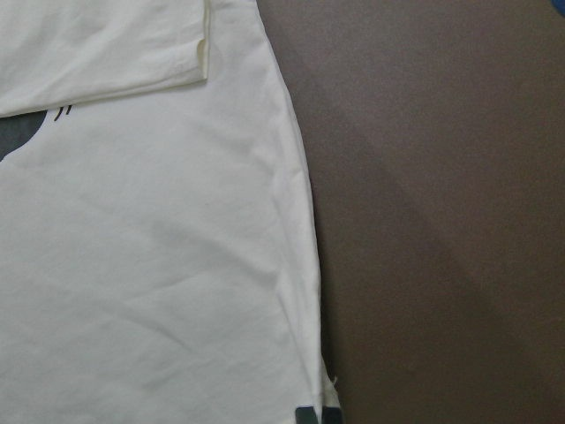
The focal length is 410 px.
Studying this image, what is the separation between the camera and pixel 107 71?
0.958 feet

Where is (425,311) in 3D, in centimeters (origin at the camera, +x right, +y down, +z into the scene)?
(7.3, 5.2, 21.1)

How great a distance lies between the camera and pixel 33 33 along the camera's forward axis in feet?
1.043

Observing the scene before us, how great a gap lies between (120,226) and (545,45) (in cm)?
27.4

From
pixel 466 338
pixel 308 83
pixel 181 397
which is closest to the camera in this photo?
pixel 466 338

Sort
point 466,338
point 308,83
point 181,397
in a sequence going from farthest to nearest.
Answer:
point 308,83 > point 181,397 > point 466,338

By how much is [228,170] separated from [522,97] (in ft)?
0.567

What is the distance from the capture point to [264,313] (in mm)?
228

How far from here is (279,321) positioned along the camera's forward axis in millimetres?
226

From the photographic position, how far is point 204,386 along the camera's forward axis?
0.228 metres

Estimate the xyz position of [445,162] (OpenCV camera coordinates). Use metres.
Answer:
(0.090, -0.027, 0.226)

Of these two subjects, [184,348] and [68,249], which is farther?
[68,249]

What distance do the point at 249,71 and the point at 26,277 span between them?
200 millimetres

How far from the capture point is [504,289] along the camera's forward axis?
0.205 metres

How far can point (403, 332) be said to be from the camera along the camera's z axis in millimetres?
211

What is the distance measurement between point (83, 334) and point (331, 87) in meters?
0.216

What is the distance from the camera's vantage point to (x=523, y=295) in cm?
20.2

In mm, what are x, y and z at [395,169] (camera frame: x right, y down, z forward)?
(64, -24, 231)

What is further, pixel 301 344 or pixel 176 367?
pixel 176 367

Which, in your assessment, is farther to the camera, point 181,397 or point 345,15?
point 345,15

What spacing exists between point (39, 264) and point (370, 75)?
0.246m

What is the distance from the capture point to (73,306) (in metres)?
0.257

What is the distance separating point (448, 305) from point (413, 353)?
0.100 feet
